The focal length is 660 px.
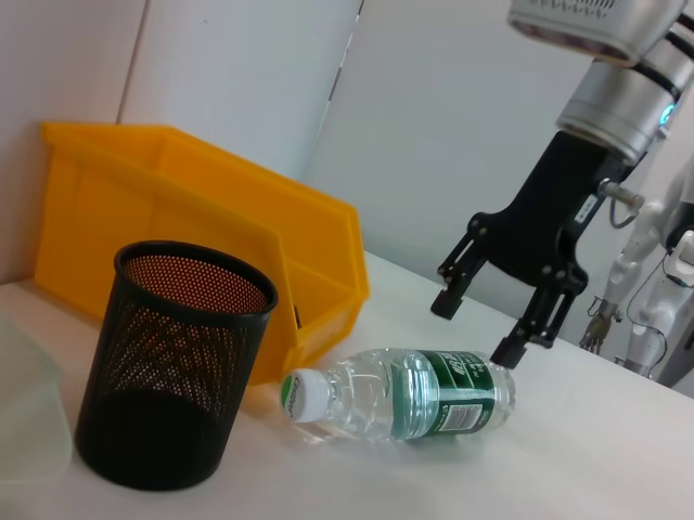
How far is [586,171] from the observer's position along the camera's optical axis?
36.9cm

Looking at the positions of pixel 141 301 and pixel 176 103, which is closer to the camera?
pixel 141 301

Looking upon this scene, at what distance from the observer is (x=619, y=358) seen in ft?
5.948

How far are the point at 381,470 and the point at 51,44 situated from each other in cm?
33.8

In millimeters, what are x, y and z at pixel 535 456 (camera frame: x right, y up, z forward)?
(146, -146, 499)

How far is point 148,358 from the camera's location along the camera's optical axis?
312 mm

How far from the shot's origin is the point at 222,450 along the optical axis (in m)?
0.358

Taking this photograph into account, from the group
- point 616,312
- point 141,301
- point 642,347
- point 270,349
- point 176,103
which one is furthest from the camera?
point 616,312

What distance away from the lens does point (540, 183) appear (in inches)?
15.03

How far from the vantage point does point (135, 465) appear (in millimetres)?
325

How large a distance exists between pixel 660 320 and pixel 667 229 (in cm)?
41.9

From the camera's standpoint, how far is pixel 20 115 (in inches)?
16.61

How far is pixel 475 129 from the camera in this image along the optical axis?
31.93 inches

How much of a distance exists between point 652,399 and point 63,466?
622mm

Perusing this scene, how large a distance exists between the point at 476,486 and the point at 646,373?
1.491 m

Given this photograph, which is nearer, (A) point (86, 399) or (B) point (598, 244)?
(A) point (86, 399)

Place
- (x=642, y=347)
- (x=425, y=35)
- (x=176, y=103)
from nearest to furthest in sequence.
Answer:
(x=176, y=103) < (x=425, y=35) < (x=642, y=347)

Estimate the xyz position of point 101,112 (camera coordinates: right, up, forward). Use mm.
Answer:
(-174, 110, 486)

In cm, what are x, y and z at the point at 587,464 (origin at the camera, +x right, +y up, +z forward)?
(19.1, -15.6, 51.6)

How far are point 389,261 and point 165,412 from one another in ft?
1.934

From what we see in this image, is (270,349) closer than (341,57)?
Yes

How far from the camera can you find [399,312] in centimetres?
68.1

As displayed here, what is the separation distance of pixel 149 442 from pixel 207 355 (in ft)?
0.175
